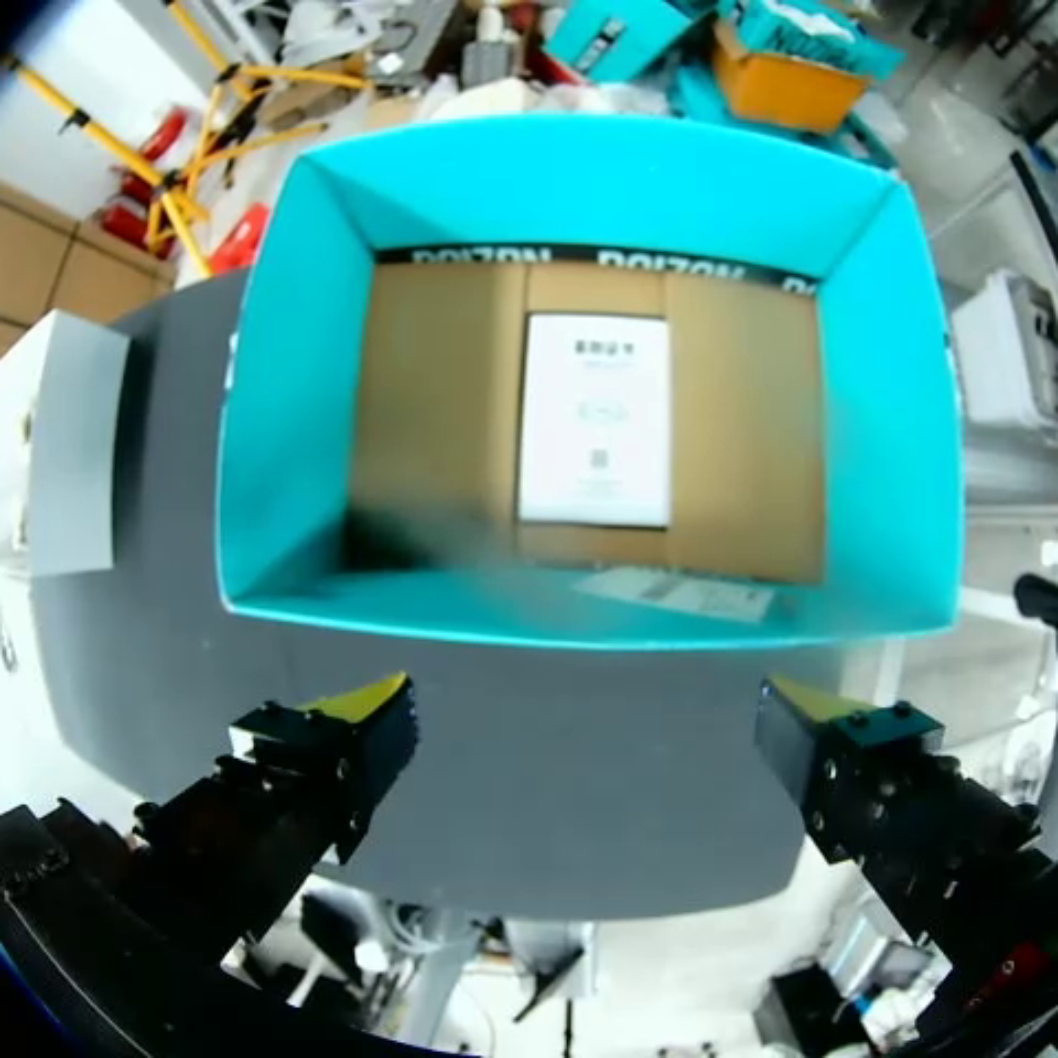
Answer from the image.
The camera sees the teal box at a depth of 216 millimeters.
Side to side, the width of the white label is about 114 millimeters.
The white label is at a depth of 347 millimeters.
